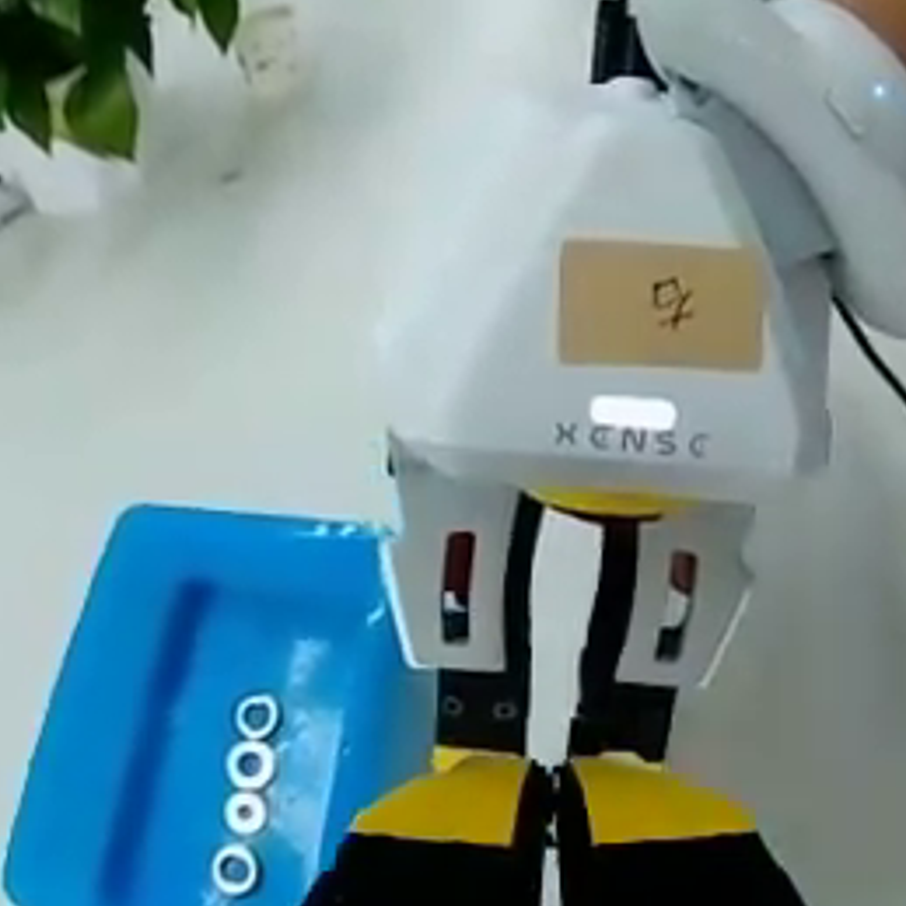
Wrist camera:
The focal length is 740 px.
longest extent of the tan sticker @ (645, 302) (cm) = 2.5
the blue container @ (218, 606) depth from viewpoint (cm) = 28.8
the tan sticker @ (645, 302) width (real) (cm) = 1.5
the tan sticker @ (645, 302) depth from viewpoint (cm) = 8.8
